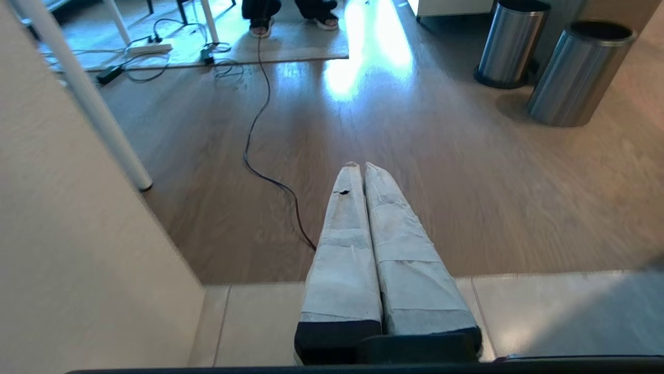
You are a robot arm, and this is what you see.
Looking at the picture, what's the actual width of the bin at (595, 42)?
Around 21.1 centimeters.
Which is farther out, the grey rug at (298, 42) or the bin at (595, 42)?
The grey rug.
